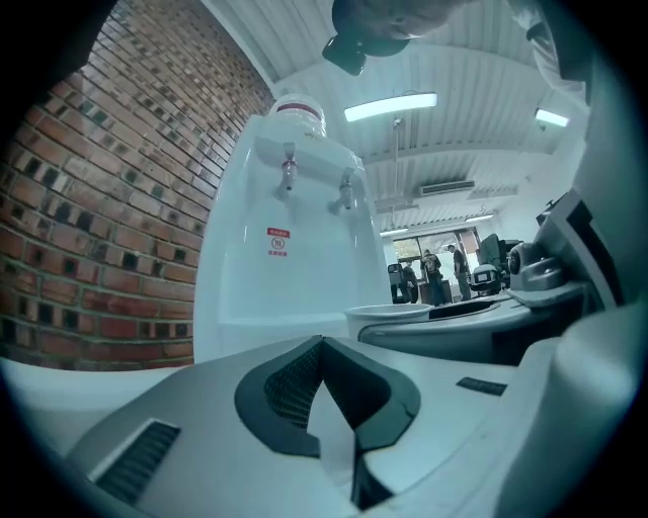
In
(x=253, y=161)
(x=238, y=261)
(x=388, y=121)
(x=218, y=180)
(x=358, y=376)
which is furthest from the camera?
(x=388, y=121)

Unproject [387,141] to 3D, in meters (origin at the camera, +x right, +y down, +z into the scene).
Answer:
(1.059, -1.923, 2.100)

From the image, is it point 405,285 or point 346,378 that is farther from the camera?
point 405,285

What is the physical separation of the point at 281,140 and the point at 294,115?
246mm

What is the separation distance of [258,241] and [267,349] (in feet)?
0.50

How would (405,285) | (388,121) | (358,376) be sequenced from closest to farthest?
(358,376) → (388,121) → (405,285)

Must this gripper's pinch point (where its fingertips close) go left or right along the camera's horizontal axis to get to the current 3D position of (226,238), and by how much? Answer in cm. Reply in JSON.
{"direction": "left", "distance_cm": 11.9}

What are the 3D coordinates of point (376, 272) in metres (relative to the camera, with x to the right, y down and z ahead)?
(0.093, 0.031, 0.263)

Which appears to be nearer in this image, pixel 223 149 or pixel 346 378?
pixel 346 378

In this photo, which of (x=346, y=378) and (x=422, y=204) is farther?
(x=422, y=204)

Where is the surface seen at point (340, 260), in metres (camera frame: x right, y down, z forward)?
(0.028, 0.009, 0.258)

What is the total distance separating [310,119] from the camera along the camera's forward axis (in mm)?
389

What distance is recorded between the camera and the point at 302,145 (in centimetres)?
25.8

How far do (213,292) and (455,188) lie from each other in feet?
13.95

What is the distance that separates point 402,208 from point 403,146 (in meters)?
1.68

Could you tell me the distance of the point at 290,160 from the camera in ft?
0.67

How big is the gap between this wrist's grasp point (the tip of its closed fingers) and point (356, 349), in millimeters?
33

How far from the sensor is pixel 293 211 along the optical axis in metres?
0.24

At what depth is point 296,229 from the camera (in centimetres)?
23.3

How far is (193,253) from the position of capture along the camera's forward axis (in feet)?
1.45

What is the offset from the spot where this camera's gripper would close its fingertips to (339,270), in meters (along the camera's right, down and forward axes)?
(0.018, -0.028, 0.141)

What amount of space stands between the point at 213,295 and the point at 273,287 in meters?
0.08

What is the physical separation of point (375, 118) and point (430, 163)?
61.57 inches

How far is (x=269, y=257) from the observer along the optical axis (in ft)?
0.65

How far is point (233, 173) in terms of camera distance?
17.6 cm

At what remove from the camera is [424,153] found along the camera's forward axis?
6.825ft

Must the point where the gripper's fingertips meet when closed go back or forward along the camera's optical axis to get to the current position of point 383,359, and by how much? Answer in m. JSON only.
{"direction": "back", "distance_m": 0.045}
